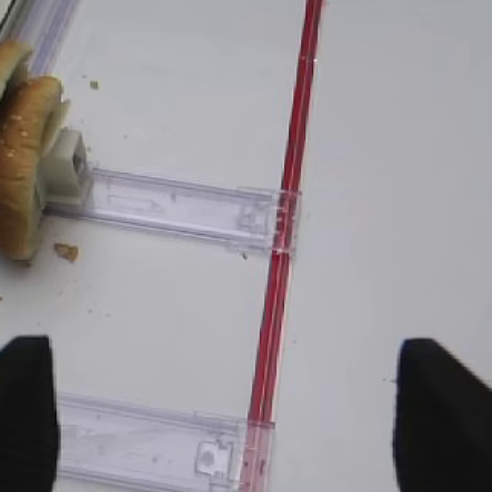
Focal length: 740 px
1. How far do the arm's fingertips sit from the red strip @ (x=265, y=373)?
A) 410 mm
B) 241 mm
B
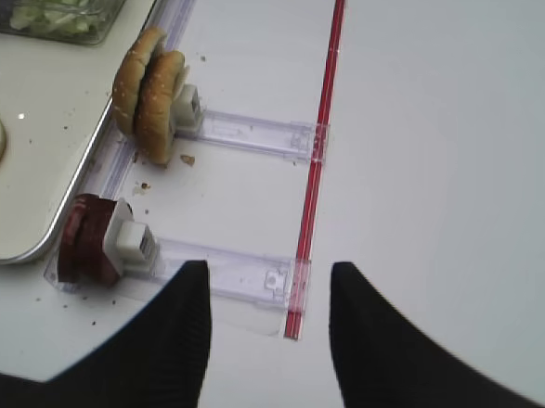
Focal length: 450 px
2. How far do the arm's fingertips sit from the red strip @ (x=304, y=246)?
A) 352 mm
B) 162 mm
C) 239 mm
C
